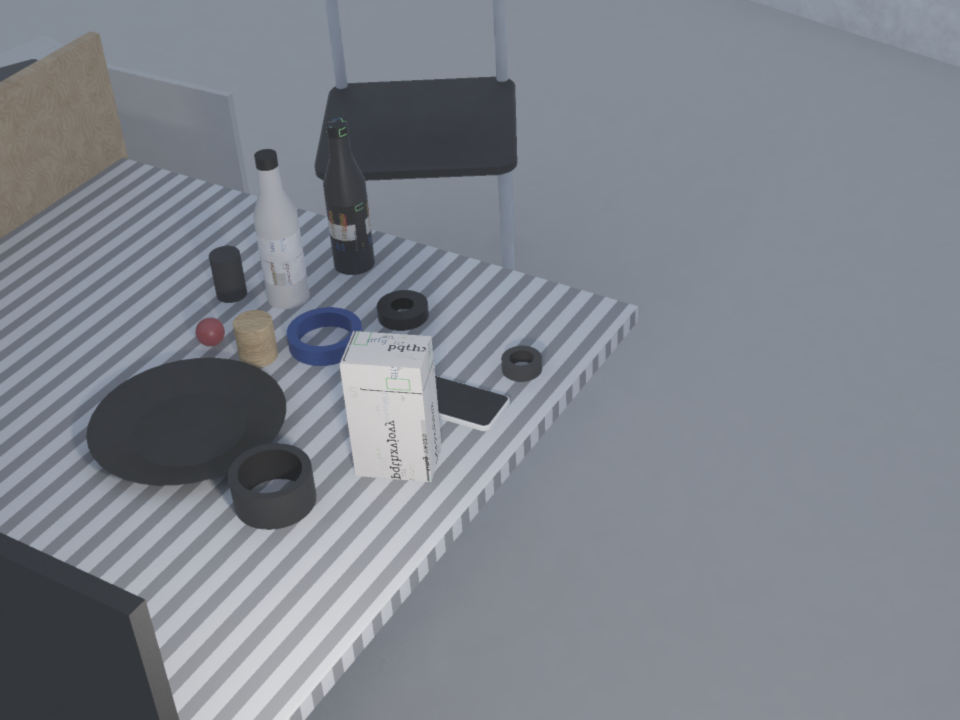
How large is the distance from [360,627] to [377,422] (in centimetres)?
25.2

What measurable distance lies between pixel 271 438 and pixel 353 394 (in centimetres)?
16.8

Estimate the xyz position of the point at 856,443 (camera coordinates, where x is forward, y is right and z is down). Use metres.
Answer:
(2.991, 0.783, 0.174)

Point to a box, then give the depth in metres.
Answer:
(391,405), 1.656 metres

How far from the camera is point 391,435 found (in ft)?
5.529

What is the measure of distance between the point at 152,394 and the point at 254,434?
170mm

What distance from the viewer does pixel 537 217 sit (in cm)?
375.6

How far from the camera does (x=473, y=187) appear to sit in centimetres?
389.4

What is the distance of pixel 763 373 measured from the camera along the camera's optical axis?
3.191 meters

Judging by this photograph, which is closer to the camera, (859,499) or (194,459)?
(194,459)

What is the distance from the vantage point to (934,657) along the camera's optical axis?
99.74 inches

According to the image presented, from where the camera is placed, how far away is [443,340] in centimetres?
194.5

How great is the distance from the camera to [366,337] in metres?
1.668

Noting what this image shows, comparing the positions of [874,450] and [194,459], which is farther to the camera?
[874,450]

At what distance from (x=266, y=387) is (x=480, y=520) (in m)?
1.087

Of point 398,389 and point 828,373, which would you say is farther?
point 828,373

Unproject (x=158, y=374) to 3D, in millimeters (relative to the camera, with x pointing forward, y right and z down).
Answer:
(1890, -422, 19)

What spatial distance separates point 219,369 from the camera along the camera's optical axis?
1894 mm
